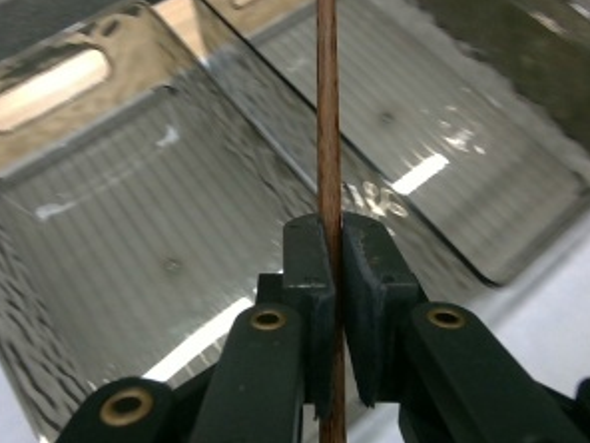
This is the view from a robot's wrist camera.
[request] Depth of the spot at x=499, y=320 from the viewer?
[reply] 263 mm
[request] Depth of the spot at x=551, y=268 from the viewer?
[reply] 276 mm
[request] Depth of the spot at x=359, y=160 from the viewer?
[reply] 220 mm
